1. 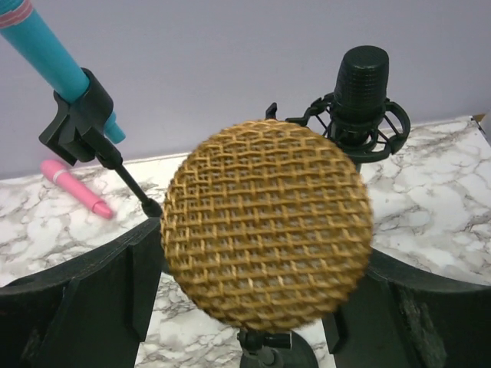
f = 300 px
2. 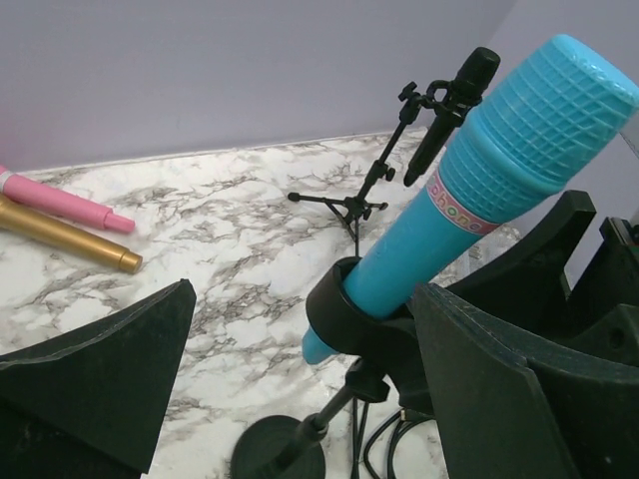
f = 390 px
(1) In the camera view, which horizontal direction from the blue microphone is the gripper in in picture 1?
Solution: right
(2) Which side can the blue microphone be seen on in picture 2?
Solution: right
